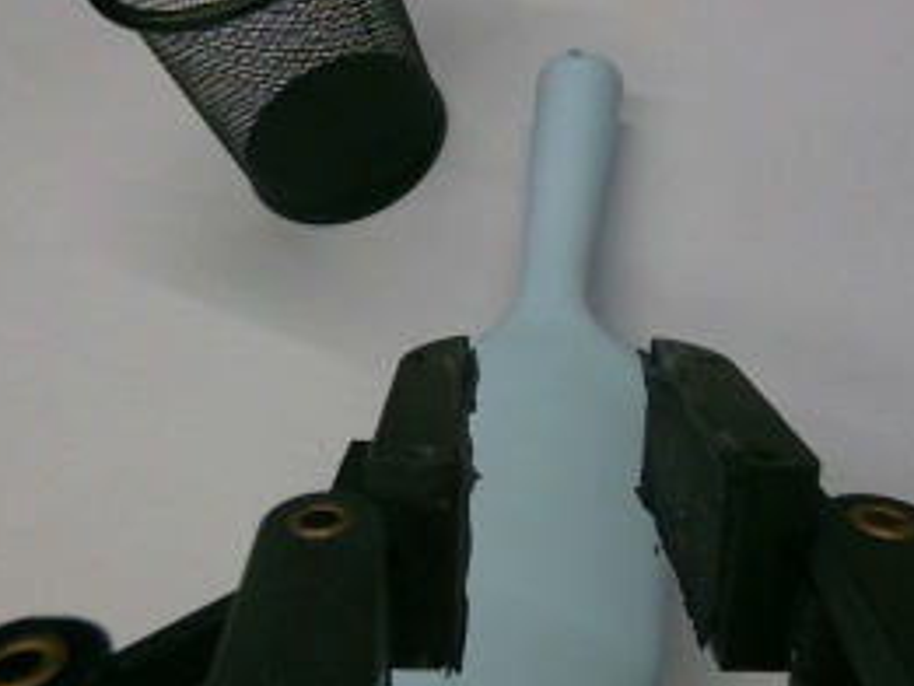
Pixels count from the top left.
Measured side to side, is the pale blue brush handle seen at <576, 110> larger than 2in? No
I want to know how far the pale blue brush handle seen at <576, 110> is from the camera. 9.7in
